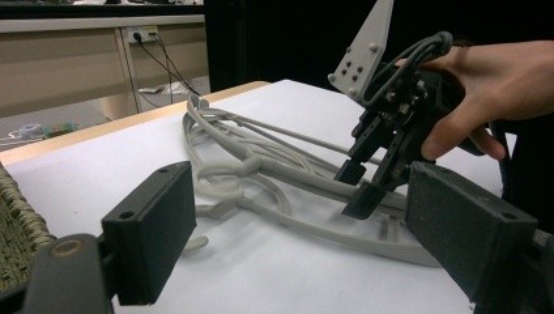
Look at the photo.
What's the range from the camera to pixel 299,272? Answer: roughly 23.7 cm
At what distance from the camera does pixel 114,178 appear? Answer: roughly 34.2 cm
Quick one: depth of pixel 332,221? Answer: roughly 29.3 cm
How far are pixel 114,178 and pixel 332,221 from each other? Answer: roughly 26.3 cm
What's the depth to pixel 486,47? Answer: roughly 21.9 cm
